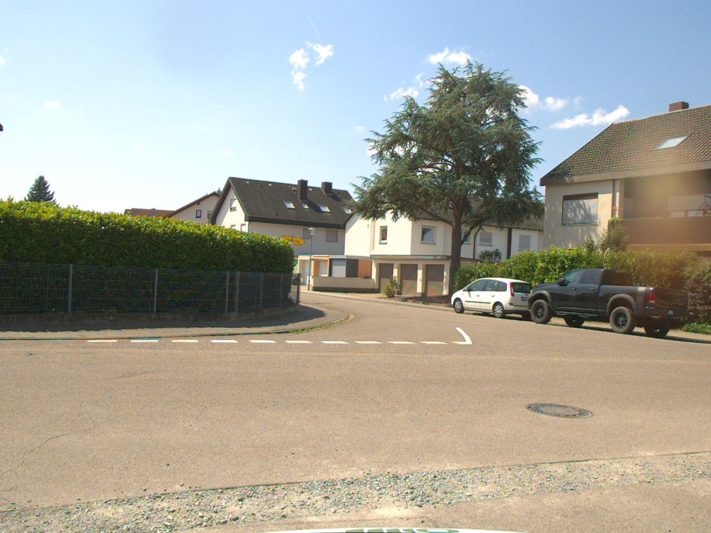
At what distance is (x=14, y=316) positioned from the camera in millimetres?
15173

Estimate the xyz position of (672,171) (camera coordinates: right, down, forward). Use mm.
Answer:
(14510, -4174, 32705)

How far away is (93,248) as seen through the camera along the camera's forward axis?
1672 cm

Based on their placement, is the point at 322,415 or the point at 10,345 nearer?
the point at 322,415

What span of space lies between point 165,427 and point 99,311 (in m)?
12.1

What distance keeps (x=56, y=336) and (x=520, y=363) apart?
28.7 ft

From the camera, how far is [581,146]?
4132 cm

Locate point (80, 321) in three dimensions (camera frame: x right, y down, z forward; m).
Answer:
(-6.18, 1.18, 16.17)

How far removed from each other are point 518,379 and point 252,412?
431 centimetres

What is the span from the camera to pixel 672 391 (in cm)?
973

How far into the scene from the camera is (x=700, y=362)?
1338cm

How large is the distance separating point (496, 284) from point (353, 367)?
69.0 feet

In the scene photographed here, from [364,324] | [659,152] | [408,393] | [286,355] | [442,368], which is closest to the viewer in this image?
[408,393]

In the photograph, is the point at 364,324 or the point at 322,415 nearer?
the point at 322,415

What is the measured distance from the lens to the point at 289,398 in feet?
26.2

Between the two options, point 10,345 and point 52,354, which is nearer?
point 52,354

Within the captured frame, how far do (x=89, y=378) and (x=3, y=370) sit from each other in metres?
1.29

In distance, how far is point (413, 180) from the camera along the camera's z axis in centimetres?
3741

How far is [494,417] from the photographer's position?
298 inches

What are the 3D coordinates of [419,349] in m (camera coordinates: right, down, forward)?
(1.18, 1.48, 13.35)

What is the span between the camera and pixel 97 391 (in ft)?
25.3

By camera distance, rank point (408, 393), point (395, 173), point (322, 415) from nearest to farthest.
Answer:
point (322, 415)
point (408, 393)
point (395, 173)

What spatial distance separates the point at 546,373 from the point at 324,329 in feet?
29.7
